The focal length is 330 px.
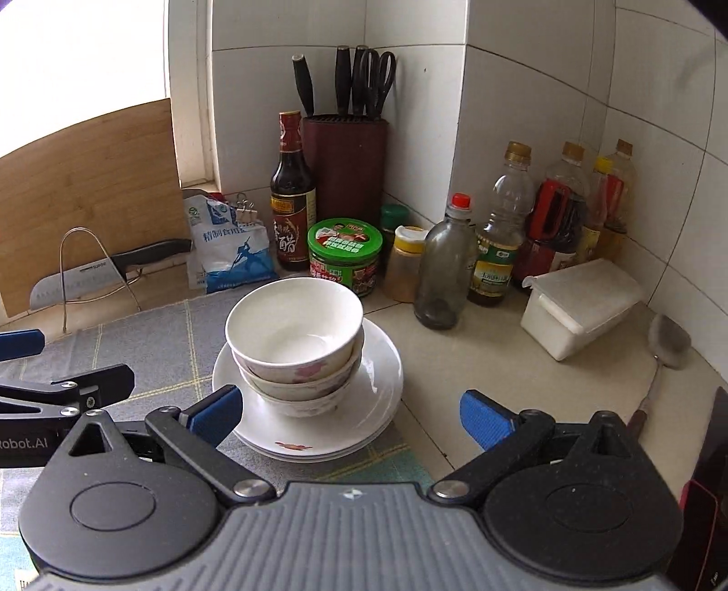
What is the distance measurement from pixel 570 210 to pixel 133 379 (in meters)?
0.556

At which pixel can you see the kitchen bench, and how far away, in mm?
(482,359), 402 mm

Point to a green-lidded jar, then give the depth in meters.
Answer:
[345,255], 0.434 meters

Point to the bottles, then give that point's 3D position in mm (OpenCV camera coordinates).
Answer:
(496, 237), at (196, -103, 425)

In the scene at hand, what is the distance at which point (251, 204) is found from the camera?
0.510 metres

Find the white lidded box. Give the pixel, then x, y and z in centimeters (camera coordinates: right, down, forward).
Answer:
(578, 305), at (29.5, -0.9, 37.2)

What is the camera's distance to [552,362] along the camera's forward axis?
0.399 meters

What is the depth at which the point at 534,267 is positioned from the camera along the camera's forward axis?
1.580 ft

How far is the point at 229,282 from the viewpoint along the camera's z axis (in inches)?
19.05

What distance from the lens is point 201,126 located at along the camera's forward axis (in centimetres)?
51.3

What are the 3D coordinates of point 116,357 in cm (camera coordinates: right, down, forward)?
(-31.3, 6.0, 36.9)

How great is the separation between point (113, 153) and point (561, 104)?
705 mm

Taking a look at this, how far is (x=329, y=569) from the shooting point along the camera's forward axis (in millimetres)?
37

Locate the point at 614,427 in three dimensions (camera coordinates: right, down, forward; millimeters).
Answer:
(73, 32, 70)

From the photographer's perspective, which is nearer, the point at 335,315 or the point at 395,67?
the point at 335,315

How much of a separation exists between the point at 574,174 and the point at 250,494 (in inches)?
21.61

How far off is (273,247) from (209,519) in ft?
1.796

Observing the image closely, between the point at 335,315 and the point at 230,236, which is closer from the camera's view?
the point at 335,315

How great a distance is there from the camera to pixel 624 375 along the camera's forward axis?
37.9 centimetres

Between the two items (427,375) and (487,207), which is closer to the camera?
(427,375)

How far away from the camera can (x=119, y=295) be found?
474 millimetres
